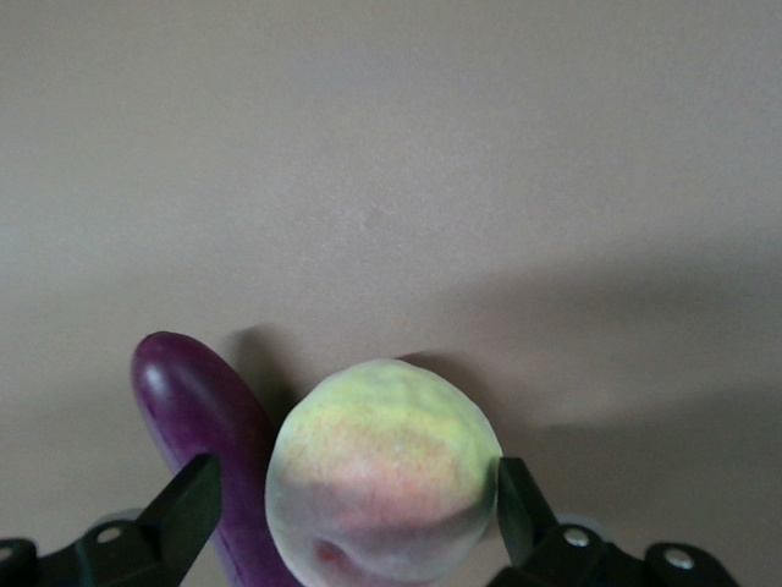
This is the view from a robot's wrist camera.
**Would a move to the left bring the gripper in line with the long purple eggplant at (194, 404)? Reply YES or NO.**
YES

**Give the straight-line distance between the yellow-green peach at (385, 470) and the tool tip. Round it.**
4 centimetres

